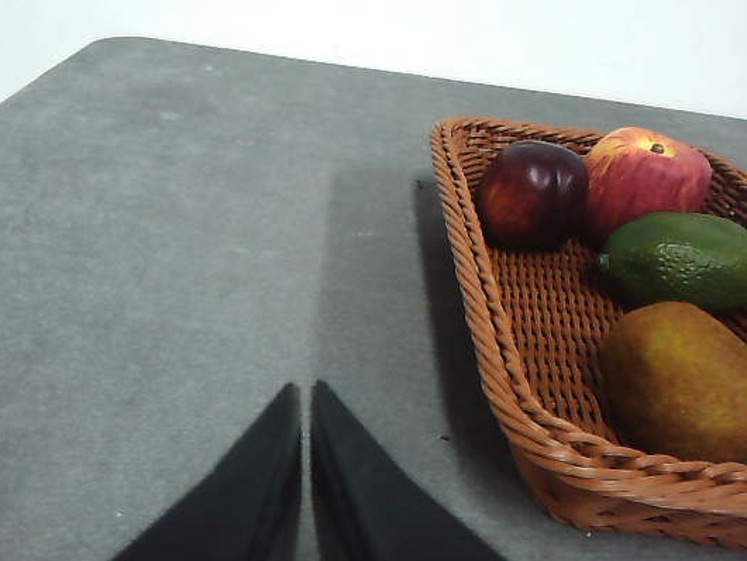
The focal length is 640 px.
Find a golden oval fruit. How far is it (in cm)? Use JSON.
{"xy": [675, 381], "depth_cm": 24.3}
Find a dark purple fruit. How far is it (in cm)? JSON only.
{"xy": [532, 195], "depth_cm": 36.0}
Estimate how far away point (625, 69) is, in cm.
69.6
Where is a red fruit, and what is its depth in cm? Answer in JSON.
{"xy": [644, 178], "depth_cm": 35.8}
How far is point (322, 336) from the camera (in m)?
0.32
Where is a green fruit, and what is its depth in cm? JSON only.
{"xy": [675, 260], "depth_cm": 31.9}
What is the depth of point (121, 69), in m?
0.63
